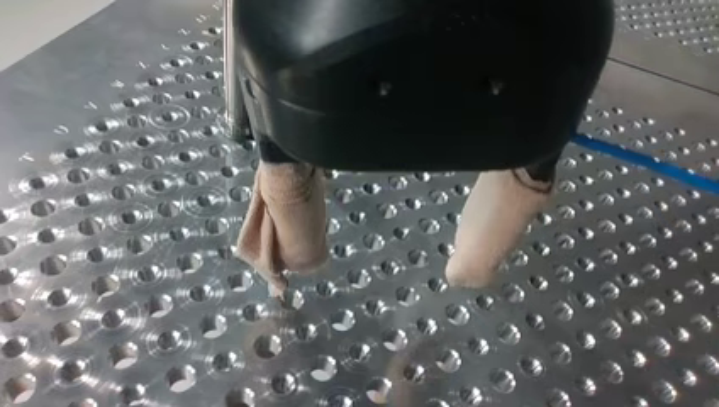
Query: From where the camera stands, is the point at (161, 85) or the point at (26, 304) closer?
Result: the point at (26, 304)
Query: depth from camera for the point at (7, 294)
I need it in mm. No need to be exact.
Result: 171 millimetres
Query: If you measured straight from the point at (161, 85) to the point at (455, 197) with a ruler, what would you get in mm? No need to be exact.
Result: 155 millimetres
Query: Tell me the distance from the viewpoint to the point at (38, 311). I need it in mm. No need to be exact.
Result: 169 millimetres
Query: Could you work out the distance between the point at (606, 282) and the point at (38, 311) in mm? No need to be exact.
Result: 218 millimetres
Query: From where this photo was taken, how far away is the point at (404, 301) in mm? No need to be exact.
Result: 198 millimetres
